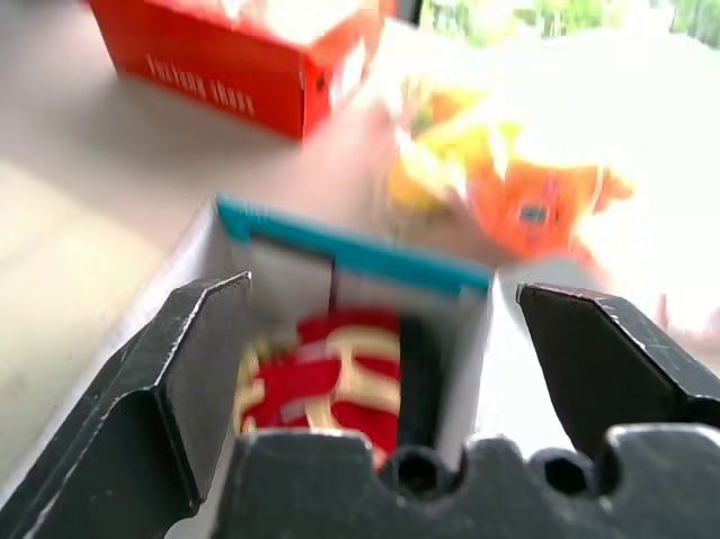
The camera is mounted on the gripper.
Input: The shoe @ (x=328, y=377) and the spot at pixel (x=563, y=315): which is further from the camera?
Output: My answer is the shoe @ (x=328, y=377).
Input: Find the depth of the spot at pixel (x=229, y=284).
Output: Depth: 0.086 m.
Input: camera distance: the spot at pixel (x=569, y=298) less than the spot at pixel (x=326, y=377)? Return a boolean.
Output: True
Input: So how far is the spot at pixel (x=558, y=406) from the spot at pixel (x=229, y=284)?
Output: Around 0.068 m.
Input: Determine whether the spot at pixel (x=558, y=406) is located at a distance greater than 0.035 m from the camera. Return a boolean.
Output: True
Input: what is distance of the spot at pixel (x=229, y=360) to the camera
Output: I'd say 0.084 m.
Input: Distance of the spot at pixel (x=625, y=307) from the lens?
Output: I'd say 0.074 m.
